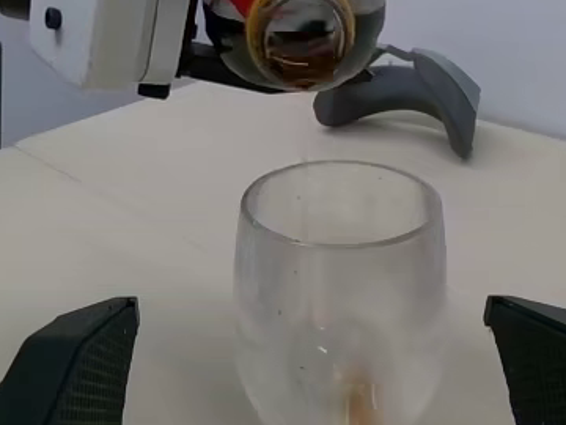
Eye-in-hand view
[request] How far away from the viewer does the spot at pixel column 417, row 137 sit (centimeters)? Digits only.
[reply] 61.5
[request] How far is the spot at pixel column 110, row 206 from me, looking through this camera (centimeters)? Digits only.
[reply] 51.6
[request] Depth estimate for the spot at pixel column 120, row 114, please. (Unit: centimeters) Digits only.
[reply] 71.7
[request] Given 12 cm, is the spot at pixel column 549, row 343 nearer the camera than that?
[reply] yes
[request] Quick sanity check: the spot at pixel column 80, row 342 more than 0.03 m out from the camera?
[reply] yes
